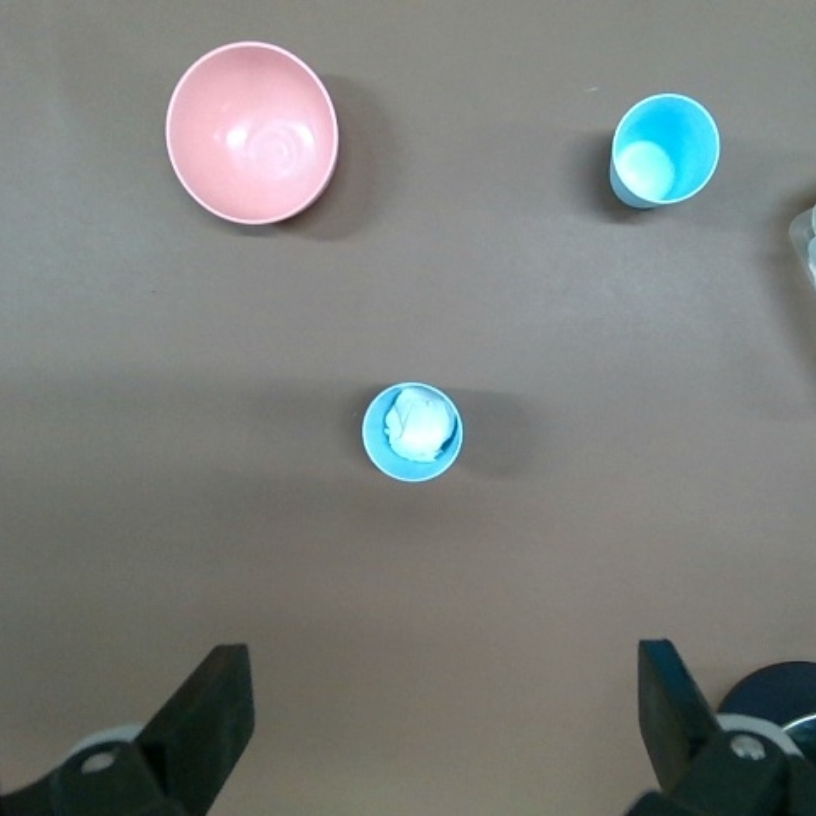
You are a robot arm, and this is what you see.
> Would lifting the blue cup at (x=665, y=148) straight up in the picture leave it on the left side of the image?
no
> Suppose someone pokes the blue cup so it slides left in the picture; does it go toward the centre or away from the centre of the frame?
toward the centre
